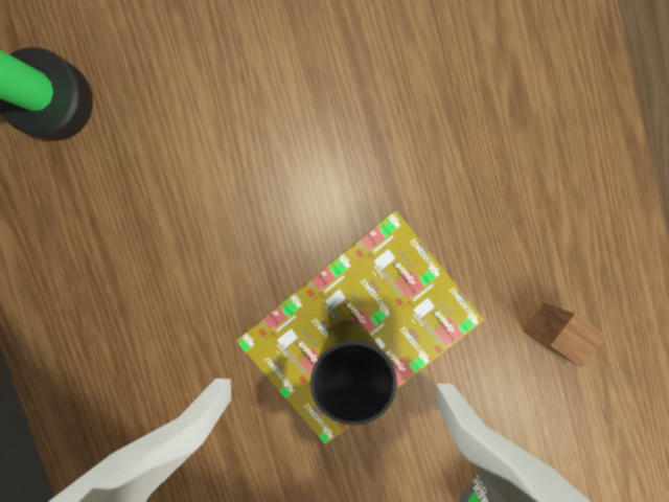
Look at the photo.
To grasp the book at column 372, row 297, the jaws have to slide right.
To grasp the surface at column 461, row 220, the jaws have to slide right.
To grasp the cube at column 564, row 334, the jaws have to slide right.
